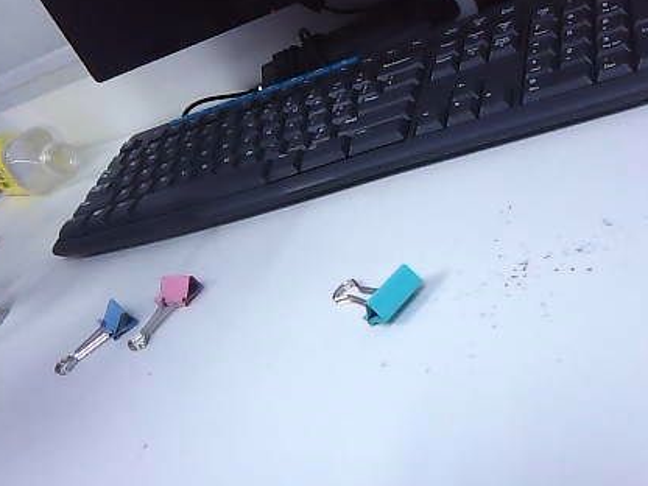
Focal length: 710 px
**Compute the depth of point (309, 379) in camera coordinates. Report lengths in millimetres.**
Its depth is about 294 mm.

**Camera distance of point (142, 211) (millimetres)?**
497 mm, roughly.

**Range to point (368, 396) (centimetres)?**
26.8 cm.

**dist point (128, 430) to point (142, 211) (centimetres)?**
Around 20.3 cm.

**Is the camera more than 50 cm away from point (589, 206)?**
No

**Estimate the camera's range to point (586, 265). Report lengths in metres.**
Close to 0.267 m.

